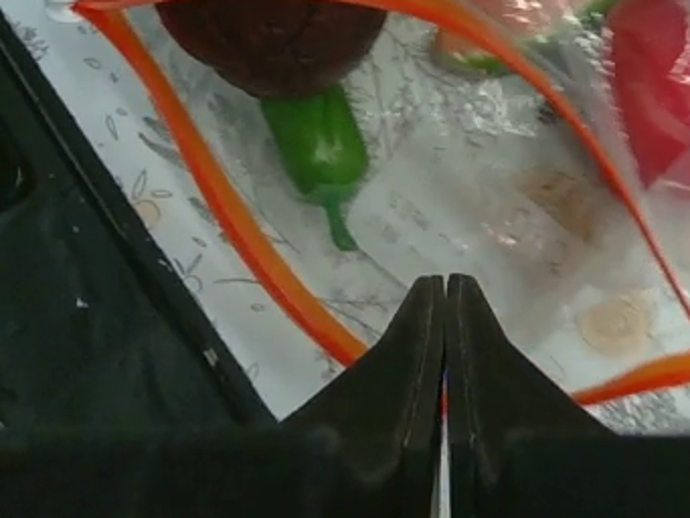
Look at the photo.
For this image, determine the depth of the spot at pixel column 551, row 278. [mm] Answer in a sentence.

The depth of the spot at pixel column 551, row 278 is 275 mm.

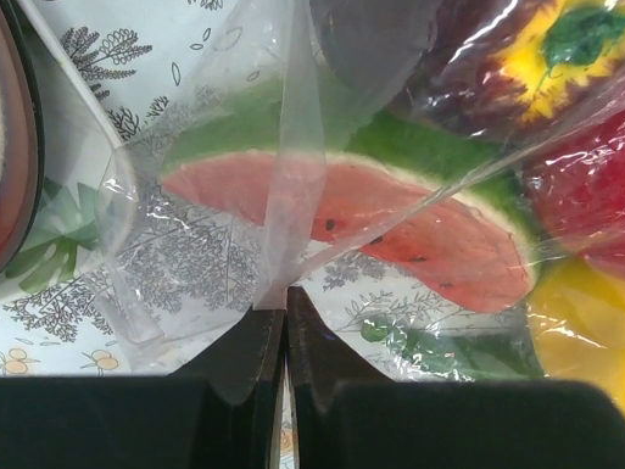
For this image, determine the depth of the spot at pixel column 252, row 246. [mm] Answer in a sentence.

The depth of the spot at pixel column 252, row 246 is 195 mm.

